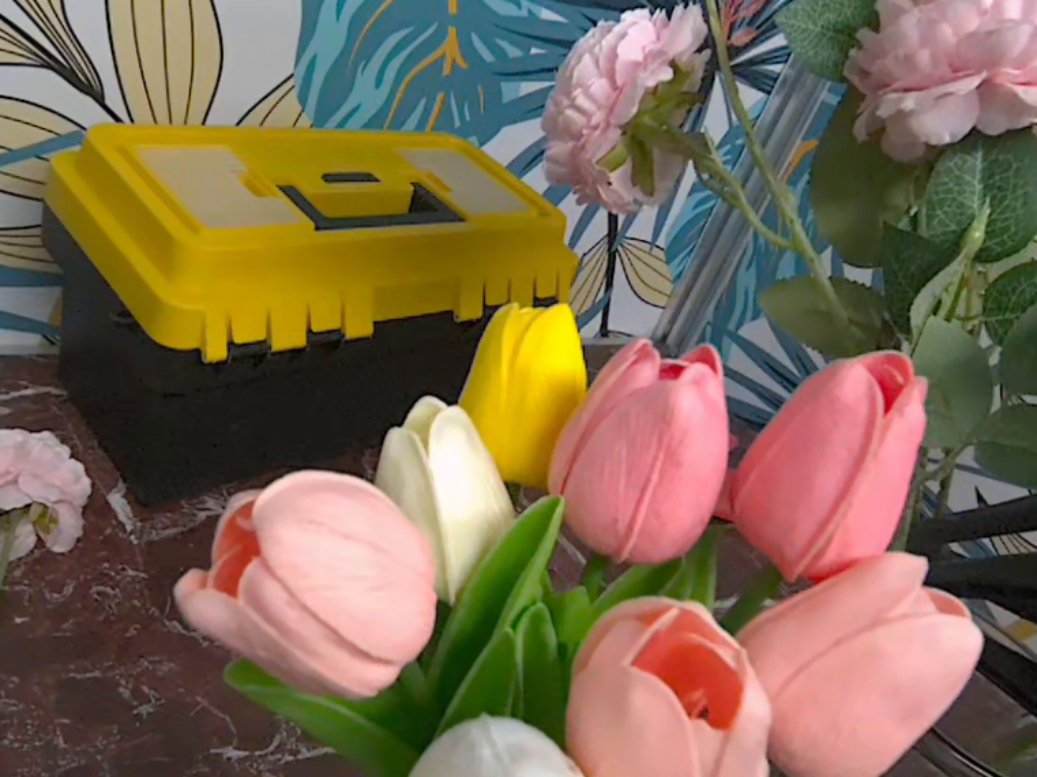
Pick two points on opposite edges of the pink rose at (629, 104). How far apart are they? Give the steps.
Real size ~ 4.9 cm
Edges: (553, 87), (680, 116)
Size in the image = sqrt((680 - 553)**2 + (116 - 87)**2) = 130 px
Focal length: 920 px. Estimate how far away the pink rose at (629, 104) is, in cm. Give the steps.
Depth = focal length * real size / size in the image = 920 * 4.9 / 130 = 34.7 cm
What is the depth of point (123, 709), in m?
0.480
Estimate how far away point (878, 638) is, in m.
0.168
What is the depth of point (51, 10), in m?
0.585
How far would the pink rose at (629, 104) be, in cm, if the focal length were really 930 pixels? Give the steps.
Depth = focal length * real size / size in the image = 930 * 4.9 / 130 = 35.1 cm
